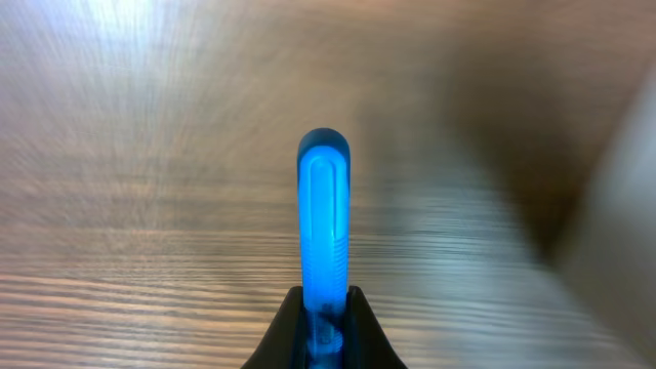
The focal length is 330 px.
Pixel column 327, row 222 vs pixel column 582, row 256: is the first one nearer the camera? True or false?

true

Work out which of pixel column 294, row 308 and pixel column 193, row 34 is closer to the camera.

pixel column 294, row 308

What is the distance between the camera and pixel column 461, row 256? Measure in centimeters.

around 15.6 cm

Work out how far pixel column 535, row 330 is from pixel column 294, row 308. Measure in centimeters.

around 17.5 cm

distance camera pixel column 519, row 224
Measure in centimeters.

around 15.1 cm

How far into the scene is pixel column 535, row 330, counting from the camera? Measure in centimeters.

around 18.8 cm

Determine the distance from pixel column 582, row 256 to pixel column 193, row 34. Measure in centimeters.

around 19.8 cm

